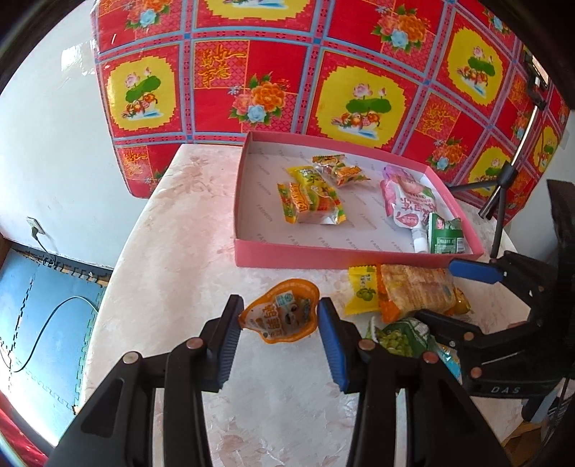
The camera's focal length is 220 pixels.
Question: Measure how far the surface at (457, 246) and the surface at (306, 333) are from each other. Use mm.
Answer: Approximately 187 mm.

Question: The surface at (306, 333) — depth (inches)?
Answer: It's roughly 4.3 in from the lens.

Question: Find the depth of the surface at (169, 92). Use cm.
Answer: Looks like 20.2 cm.

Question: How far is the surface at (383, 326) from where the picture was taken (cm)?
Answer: It's about 14.0 cm away.

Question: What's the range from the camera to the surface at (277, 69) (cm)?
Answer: Roughly 19.0 cm from the viewpoint.

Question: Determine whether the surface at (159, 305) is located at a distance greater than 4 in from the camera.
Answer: yes

